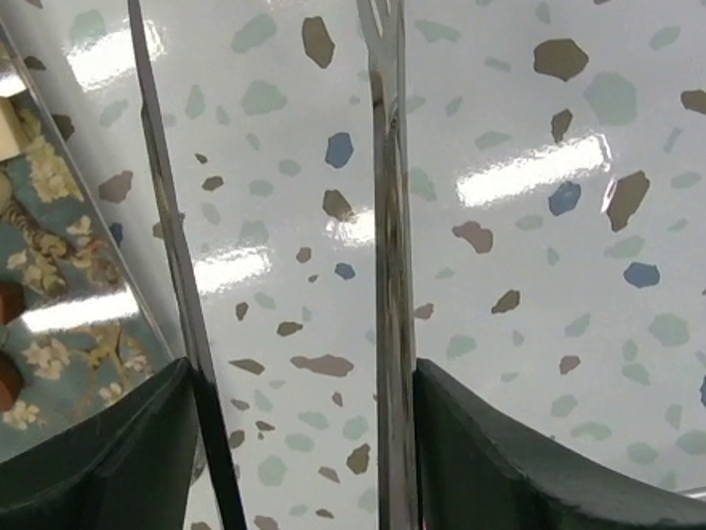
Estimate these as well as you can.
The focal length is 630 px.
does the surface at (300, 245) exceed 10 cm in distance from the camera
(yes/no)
yes
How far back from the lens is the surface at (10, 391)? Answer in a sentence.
As far as I can tell, the surface at (10, 391) is 31.2 cm from the camera.
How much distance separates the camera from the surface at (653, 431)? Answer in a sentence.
The surface at (653, 431) is at a depth of 31.8 cm.
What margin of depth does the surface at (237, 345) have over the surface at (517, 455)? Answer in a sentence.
The surface at (237, 345) is farther from the camera than the surface at (517, 455) by 23.1 cm.
